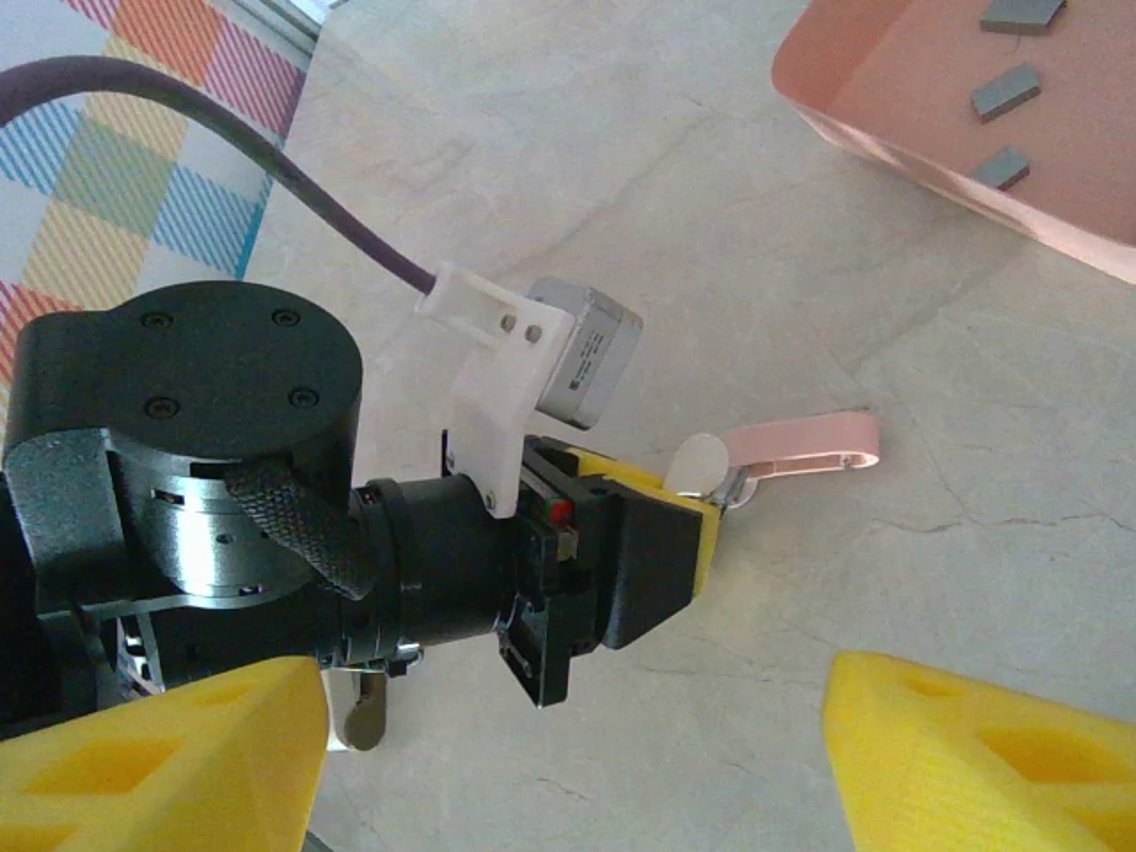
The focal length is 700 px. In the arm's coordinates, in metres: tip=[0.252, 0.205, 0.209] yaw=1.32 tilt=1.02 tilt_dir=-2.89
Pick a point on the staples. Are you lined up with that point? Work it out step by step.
Staples: pixel (1007, 87)
Spot straight below the gripper: (924, 699)
Offset right in the image ≈ 0.074 m
Offset up in the image ≈ 0.219 m
Image right, in the arm's axes = (cos(yaw), sin(yaw)) = (cos(1.32), sin(1.32)) = (0.248, 0.969)
Image up, in the arm's axes = (-sin(yaw), cos(yaw)) = (-0.969, 0.248)
Move = offset right * image right + offset up * image up = 0.074 * (0.248, 0.969) + 0.219 * (-0.969, 0.248) = (-0.194, 0.126) m
Goal = tip + move = (0.252, 0.205) + (-0.194, 0.126) = (0.058, 0.331) m
Length of the move = sqrt((-0.194)^2 + 0.126^2) = 0.231 m
Lined up (within 0.02 m)? 0.231 >= 0.02, so no
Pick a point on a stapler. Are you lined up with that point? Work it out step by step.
Stapler: pixel (808, 446)
Spot straight below the gripper: (924, 699)
Offset right in the image ≈ -0.017 m
Offset up in the image ≈ 0.088 m
Image right, in the arm's axes = (cos(yaw), sin(yaw)) = (cos(1.32), sin(1.32)) = (0.248, 0.969)
Image up, in the arm's axes = (-sin(yaw), cos(yaw)) = (-0.969, 0.248)
Move = offset right * image right + offset up * image up = -0.017 * (0.248, 0.969) + 0.088 * (-0.969, 0.248) = (-0.089, 0.005) m
Goal = tip + move = (0.252, 0.205) + (-0.089, 0.005) = (0.163, 0.210) m
Length of the move = sqrt((-0.089)^2 + 0.005^2) = 0.089 m
Lined up (within 0.02 m)? 0.089 >= 0.02, so no
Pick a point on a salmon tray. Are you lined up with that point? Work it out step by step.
Salmon tray: pixel (923, 134)
Spot straight below the gripper: (924, 699)
Offset right in the image ≈ 0.043 m
Offset up in the image ≈ 0.219 m
Image right, in the arm's axes = (cos(yaw), sin(yaw)) = (cos(1.32), sin(1.32)) = (0.248, 0.969)
Image up, in the arm's axes = (-sin(yaw), cos(yaw)) = (-0.969, 0.248)
Move = offset right * image right + offset up * image up = 0.043 * (0.248, 0.969) + 0.219 * (-0.969, 0.248) = (-0.202, 0.096) m
Goal = tip + move = (0.252, 0.205) + (-0.202, 0.096) = (0.050, 0.301) m
Length of the move = sqrt((-0.202)^2 + 0.096^2) = 0.224 m
Lined up (within 0.02 m)? 0.224 >= 0.02, so no
